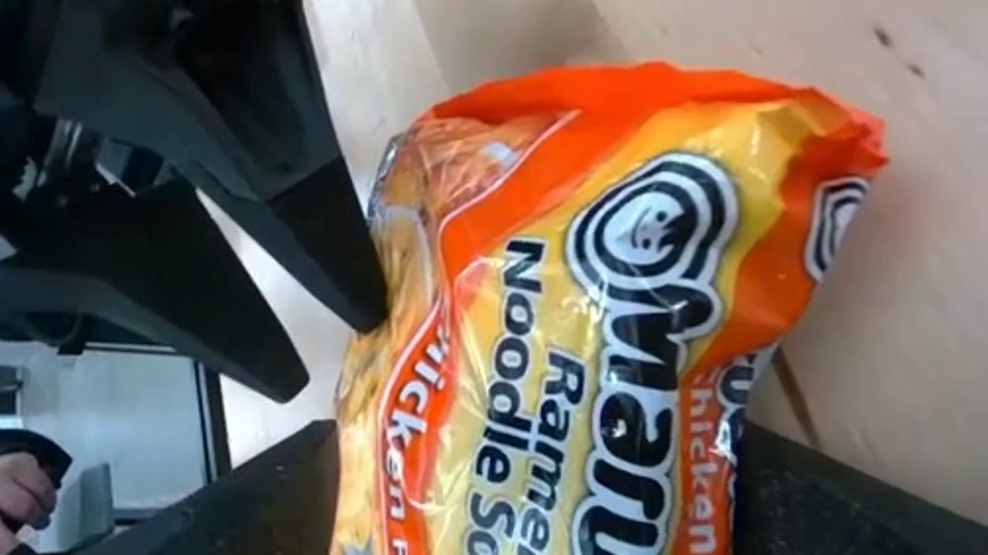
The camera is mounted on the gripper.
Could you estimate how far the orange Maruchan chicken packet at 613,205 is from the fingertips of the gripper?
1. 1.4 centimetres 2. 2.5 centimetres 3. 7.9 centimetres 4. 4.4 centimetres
4
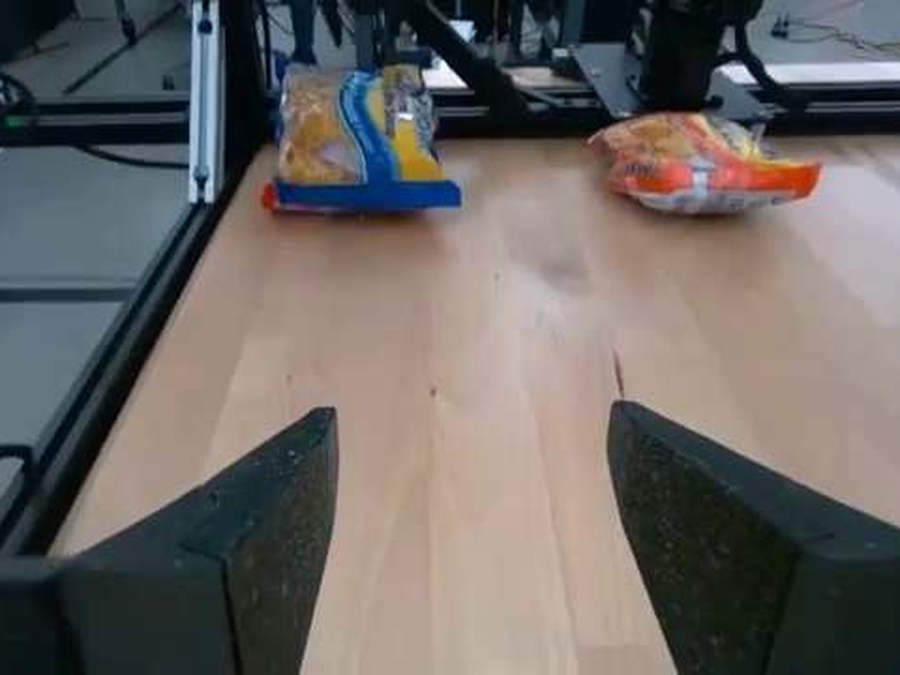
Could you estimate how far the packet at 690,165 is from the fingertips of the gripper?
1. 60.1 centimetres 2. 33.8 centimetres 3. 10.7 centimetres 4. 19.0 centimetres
2
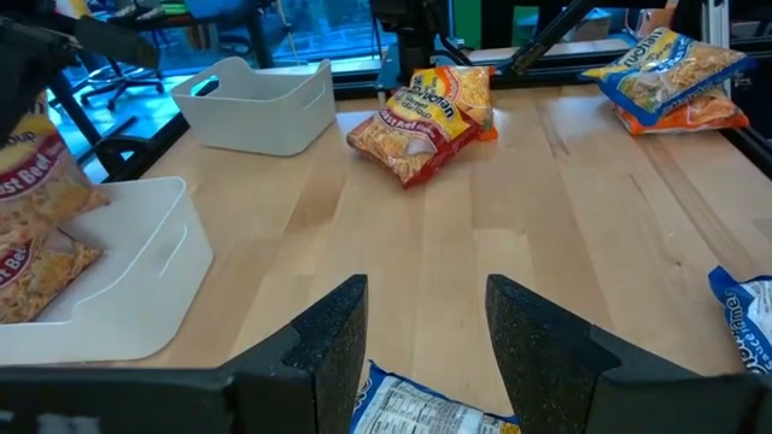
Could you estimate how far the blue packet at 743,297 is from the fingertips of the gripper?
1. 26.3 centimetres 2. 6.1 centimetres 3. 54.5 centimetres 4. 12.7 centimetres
1
